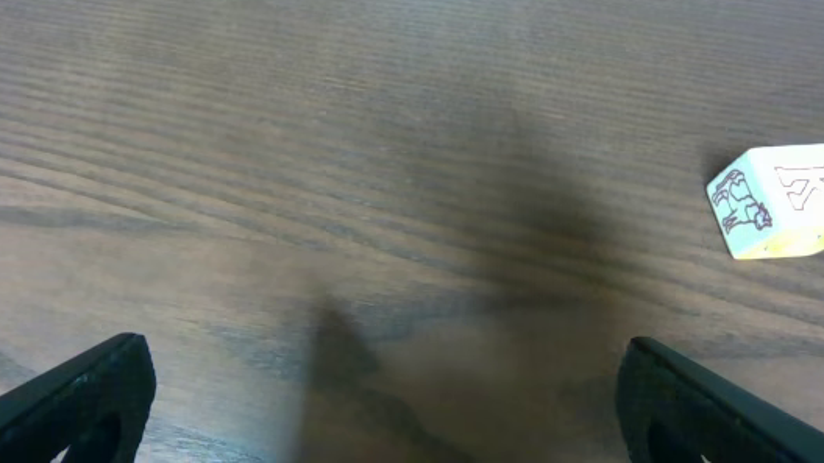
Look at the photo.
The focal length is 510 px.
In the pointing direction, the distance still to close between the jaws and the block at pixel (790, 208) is seventy-one millimetres.
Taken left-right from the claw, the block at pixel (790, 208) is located one hundred thirty-four millimetres to the right.
